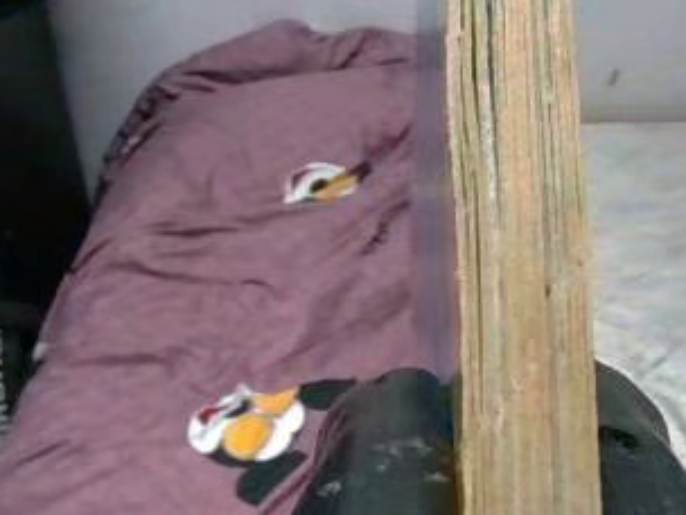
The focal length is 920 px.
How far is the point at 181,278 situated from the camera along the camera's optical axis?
91.4 cm

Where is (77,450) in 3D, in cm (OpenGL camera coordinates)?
(-20.2, -14.9, -71.0)

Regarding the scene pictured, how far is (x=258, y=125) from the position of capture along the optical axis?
1.15 meters

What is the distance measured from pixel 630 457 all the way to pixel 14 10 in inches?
40.54

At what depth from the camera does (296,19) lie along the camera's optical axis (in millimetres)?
1301

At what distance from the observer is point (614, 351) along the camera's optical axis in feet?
2.63

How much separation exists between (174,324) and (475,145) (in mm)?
793

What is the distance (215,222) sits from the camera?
1.00 meters

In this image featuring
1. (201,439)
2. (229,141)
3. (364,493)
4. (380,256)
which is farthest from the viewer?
(229,141)

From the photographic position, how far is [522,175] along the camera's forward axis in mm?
71

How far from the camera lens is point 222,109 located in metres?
1.18

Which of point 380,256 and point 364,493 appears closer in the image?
point 364,493

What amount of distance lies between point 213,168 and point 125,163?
156 millimetres

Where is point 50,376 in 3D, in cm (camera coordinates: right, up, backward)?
(-25.2, -10.4, -81.2)

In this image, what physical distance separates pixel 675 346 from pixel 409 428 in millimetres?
787

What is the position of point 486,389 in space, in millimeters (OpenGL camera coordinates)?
(10, -9, -63)

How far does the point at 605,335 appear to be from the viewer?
0.83 m

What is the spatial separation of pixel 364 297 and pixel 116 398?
0.23 metres

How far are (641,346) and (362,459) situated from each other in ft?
2.57

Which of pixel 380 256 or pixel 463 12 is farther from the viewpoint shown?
pixel 380 256

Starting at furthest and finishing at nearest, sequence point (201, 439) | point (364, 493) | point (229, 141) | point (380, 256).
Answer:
point (229, 141), point (380, 256), point (201, 439), point (364, 493)

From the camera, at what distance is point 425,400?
0.08 metres
